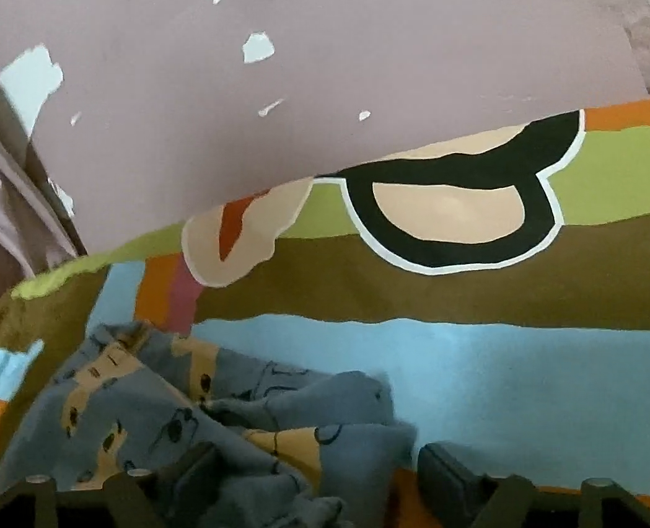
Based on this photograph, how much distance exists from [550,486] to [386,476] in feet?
0.175

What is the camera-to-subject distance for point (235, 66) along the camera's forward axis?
34.3 centimetres

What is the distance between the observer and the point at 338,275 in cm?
24.0

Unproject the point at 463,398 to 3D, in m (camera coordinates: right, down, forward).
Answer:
(0.050, 0.047, 0.158)

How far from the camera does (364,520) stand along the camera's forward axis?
0.121 meters

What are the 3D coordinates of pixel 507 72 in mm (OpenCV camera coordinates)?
(123, -135, 286)

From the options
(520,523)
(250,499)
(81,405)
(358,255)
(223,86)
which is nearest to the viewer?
(520,523)

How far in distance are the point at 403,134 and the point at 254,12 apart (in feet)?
0.477

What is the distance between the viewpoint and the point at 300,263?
0.261 metres

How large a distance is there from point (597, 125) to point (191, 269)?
0.274 metres

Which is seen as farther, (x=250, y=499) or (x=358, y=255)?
(x=358, y=255)

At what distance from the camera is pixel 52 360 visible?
0.320 metres

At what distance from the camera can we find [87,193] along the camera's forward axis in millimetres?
484

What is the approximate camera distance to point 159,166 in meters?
0.432

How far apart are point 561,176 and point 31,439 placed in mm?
302

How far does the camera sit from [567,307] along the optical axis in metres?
0.163

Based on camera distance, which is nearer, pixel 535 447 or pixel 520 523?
pixel 520 523
